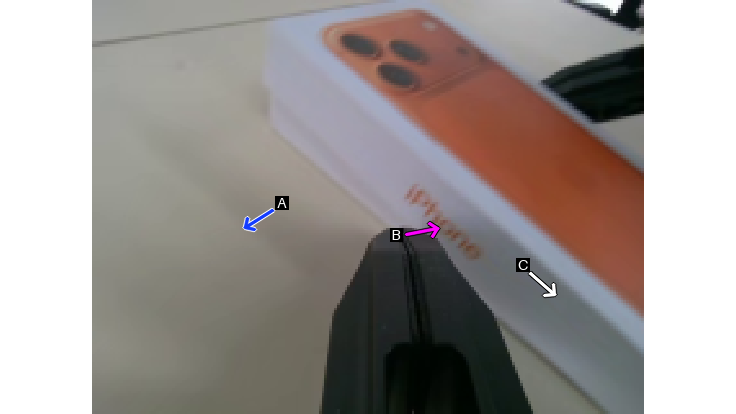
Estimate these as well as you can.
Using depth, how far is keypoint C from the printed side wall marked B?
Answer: 1.5 inches
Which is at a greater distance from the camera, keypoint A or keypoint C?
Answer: keypoint A
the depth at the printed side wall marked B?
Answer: 4.5 inches
